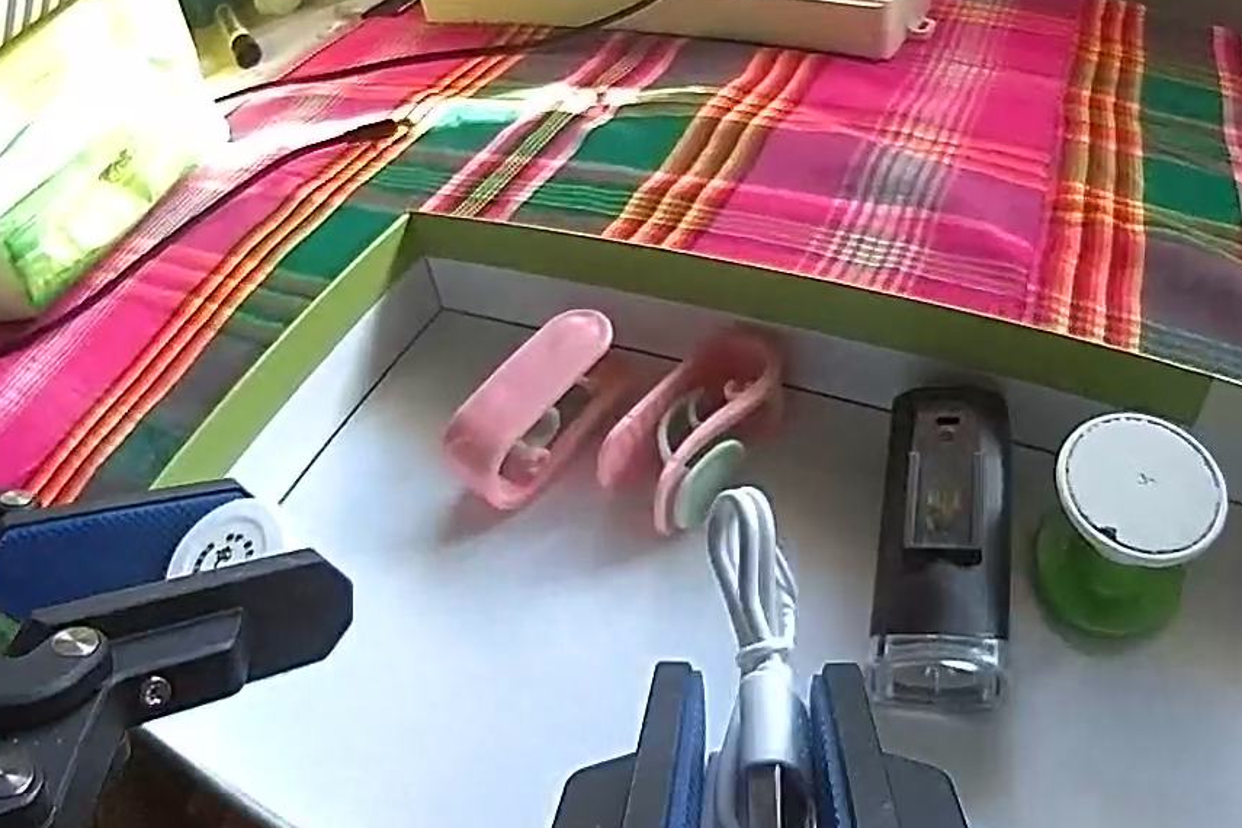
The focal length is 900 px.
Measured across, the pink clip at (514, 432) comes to 2.7 centimeters.
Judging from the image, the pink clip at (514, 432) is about 4.5 centimeters long.
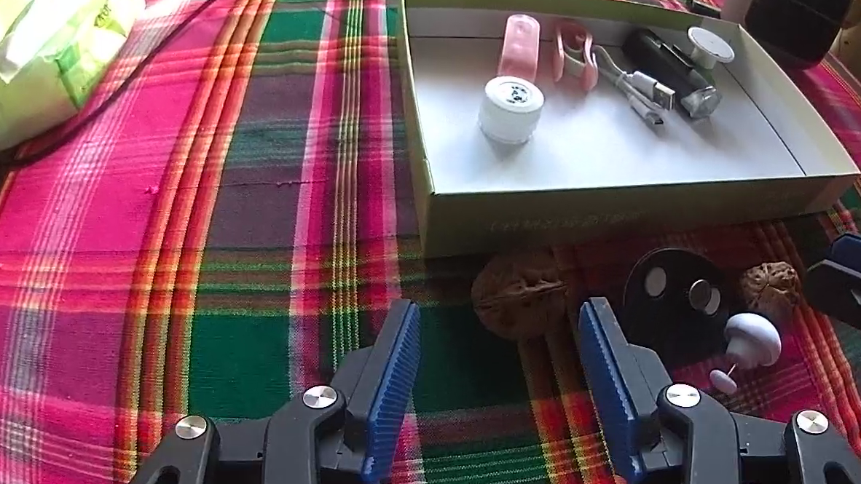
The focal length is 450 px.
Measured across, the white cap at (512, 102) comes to 2.5 centimeters.
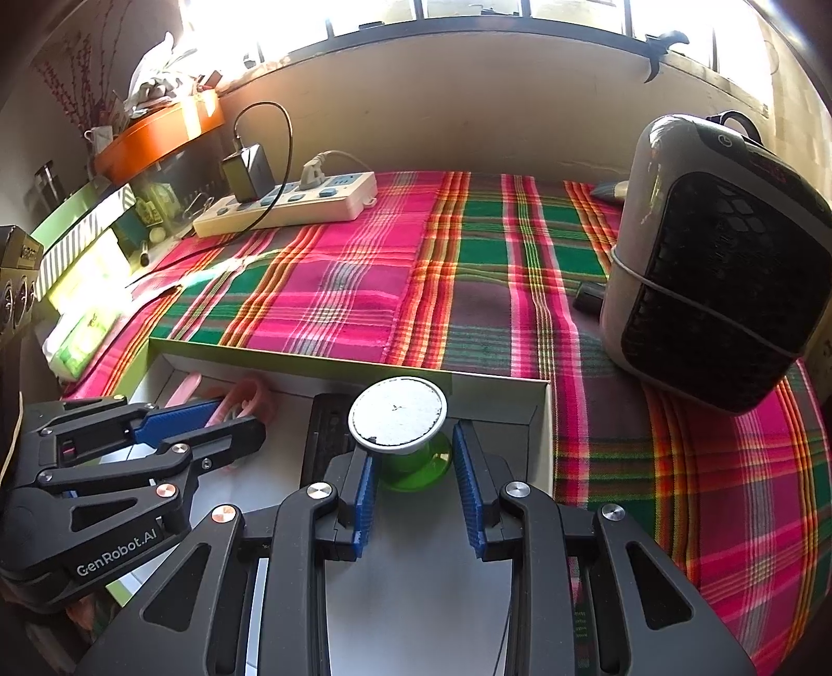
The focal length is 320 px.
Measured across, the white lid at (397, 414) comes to 3.3 centimeters.
